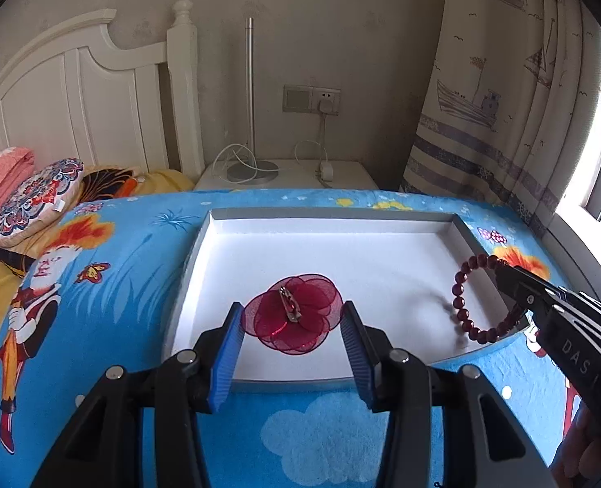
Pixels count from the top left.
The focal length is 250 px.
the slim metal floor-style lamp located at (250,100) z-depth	61 cm.
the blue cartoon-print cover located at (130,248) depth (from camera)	23 cm.
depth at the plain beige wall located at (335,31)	55 cm.
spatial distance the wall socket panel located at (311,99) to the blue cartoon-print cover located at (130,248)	68 cm.
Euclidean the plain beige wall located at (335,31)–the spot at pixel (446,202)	61 cm.
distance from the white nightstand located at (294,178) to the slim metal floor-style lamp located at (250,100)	26 cm.
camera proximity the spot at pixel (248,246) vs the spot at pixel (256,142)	The spot at pixel (248,246).
